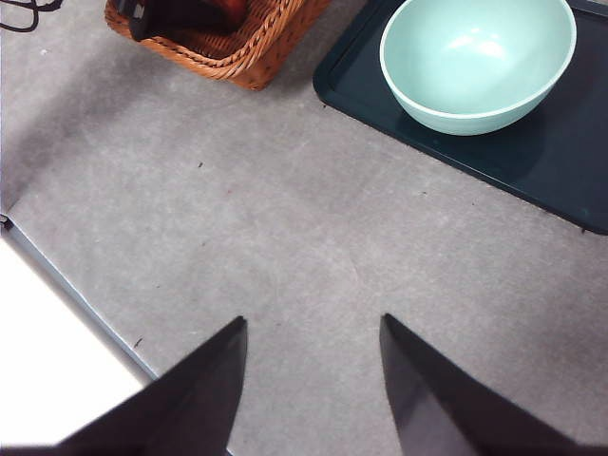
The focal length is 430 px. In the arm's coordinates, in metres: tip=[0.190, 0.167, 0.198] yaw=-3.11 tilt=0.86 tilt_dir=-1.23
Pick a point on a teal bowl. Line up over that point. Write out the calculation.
Teal bowl: pixel (469, 66)
Going straight down, the gripper lands at: (401, 385)
Gap right in the picture ≈ 0.071 m
Gap up in the picture ≈ 0.234 m
Picture right, in the arm's axes = (cos(yaw), sin(yaw)) = (cos(-3.11), sin(-3.11)) = (-1.000, -0.032)
Picture up, in the arm's axes = (-sin(yaw), cos(yaw)) = (0.032, -1.000)
Move = gap right * picture right + gap up * picture up = 0.071 * (-1.000, -0.032) + 0.234 * (0.032, -1.000) = (-0.064, -0.236) m
Goal = tip + move = (0.190, 0.167) + (-0.064, -0.236) = (0.126, -0.069) m
Distance to move = sqrt((-0.064)^2 + (-0.236)^2) = 0.245 m
Lined up before moving (within 0.02 m)? 0.245 >= 0.02, so no
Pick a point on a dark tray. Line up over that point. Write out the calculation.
Dark tray: pixel (547, 159)
Going straight down, the gripper lands at: (401, 385)
Gap right in the picture ≈ 0.111 m
Gap up in the picture ≈ 0.145 m
Picture right, in the arm's axes = (cos(yaw), sin(yaw)) = (cos(-3.11), sin(-3.11)) = (-1.000, -0.032)
Picture up, in the arm's axes = (-sin(yaw), cos(yaw)) = (0.032, -1.000)
Move = gap right * picture right + gap up * picture up = 0.111 * (-1.000, -0.032) + 0.145 * (0.032, -1.000) = (-0.106, -0.149) m
Goal = tip + move = (0.190, 0.167) + (-0.106, -0.149) = (0.084, 0.018) m
Distance to move = sqrt((-0.106)^2 + (-0.149)^2) = 0.183 m
Lined up before moving (within 0.02 m)? 0.183 >= 0.02, so no
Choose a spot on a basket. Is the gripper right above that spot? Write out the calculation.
Basket: pixel (248, 57)
Going straight down, the gripper lands at: (401, 385)
Gap right in the picture ≈ -0.089 m
Gap up in the picture ≈ 0.232 m
Picture right, in the arm's axes = (cos(yaw), sin(yaw)) = (cos(-3.11), sin(-3.11)) = (-1.000, -0.032)
Picture up, in the arm's axes = (-sin(yaw), cos(yaw)) = (0.032, -1.000)
Move = gap right * picture right + gap up * picture up = -0.089 * (-1.000, -0.032) + 0.232 * (0.032, -1.000) = (0.096, -0.229) m
Goal = tip + move = (0.190, 0.167) + (0.096, -0.229) = (0.286, -0.062) m
Distance to move = sqrt(0.096^2 + (-0.229)^2) = 0.248 m
Lined up (within 0.02 m)? 0.248 >= 0.02, so no
